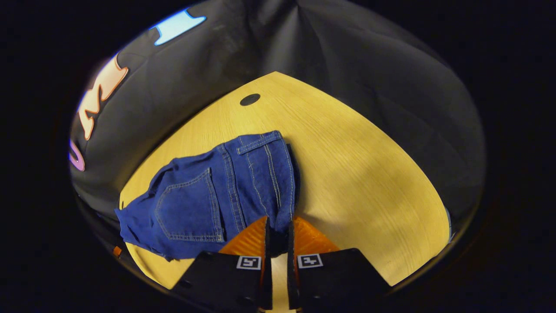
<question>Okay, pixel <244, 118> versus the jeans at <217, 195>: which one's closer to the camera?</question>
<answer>Closer: the jeans at <217, 195></answer>
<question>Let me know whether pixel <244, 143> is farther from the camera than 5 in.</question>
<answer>Yes.</answer>
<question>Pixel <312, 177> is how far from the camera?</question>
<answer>It's about 152 mm away.</answer>
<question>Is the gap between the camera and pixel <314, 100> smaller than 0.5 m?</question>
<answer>Yes.</answer>
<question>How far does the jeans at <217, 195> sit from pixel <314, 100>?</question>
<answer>approx 231 mm</answer>
